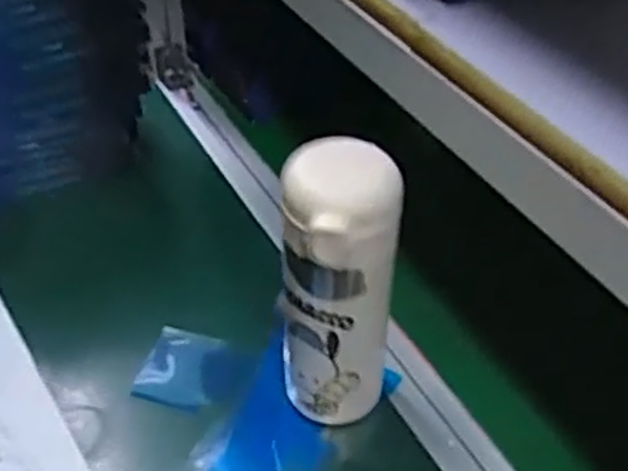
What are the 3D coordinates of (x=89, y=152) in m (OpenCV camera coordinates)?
(-0.193, -0.072, 0.697)

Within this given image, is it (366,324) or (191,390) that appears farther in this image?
(191,390)

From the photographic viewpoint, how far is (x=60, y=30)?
630mm

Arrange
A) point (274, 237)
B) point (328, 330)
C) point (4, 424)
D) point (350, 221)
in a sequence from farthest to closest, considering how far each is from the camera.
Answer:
point (274, 237), point (328, 330), point (350, 221), point (4, 424)

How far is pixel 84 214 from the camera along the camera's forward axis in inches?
28.04

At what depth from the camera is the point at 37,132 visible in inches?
26.43

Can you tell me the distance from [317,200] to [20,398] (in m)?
0.16

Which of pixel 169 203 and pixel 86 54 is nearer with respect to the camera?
pixel 86 54

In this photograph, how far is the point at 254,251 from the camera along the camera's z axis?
71.8 centimetres

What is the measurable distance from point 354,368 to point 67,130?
1.131ft

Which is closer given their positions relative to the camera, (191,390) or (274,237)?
(191,390)

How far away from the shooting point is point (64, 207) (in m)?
0.70

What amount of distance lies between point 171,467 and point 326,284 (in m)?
0.15

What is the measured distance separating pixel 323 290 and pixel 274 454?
4.89 inches

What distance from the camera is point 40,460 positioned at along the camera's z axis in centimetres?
32.9

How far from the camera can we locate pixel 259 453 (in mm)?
499

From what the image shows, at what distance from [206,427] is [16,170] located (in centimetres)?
30.3

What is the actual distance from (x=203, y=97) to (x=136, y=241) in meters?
0.17

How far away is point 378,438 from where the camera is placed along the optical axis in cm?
52.0

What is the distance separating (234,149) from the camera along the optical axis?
742 mm

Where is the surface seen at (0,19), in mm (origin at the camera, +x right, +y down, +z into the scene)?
(-237, -163, 614)

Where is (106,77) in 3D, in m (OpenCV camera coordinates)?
(-0.171, -0.130, 0.671)

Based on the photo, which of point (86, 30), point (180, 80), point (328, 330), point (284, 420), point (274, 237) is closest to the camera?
point (328, 330)
